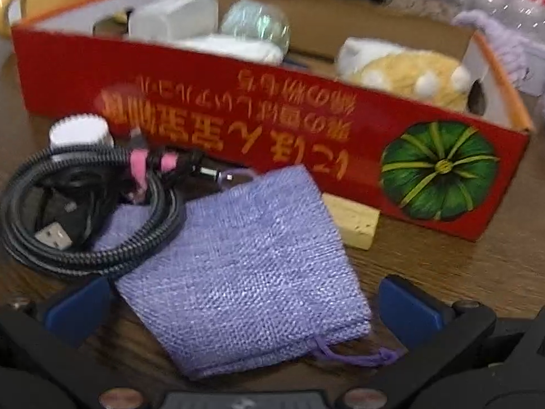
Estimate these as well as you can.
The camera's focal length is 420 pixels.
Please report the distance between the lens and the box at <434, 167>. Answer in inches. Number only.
7.4

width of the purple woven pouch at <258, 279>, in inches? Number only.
3.4

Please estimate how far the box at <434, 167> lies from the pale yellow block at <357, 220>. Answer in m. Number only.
0.047

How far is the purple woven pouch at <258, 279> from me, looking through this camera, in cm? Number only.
15.8

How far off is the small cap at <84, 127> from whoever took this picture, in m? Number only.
0.234

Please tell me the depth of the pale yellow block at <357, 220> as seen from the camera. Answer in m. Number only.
0.196

